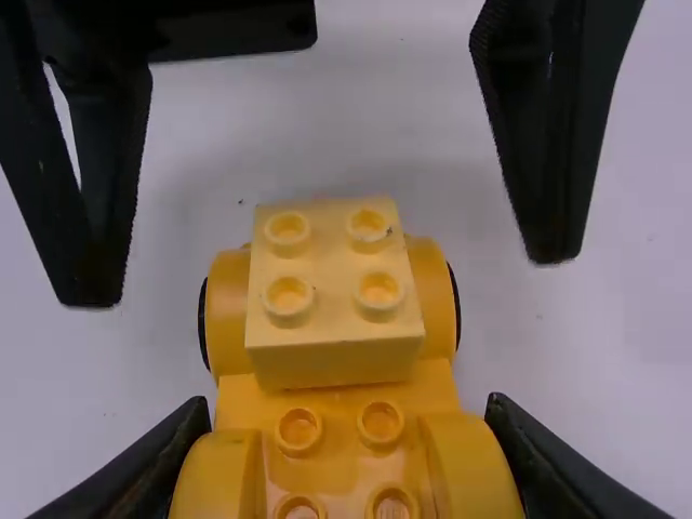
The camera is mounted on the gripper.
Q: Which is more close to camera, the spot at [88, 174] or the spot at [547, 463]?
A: spot at [547, 463]
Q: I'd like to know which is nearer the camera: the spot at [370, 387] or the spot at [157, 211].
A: spot at [370, 387]
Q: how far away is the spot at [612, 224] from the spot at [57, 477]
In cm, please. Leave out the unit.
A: 18.1
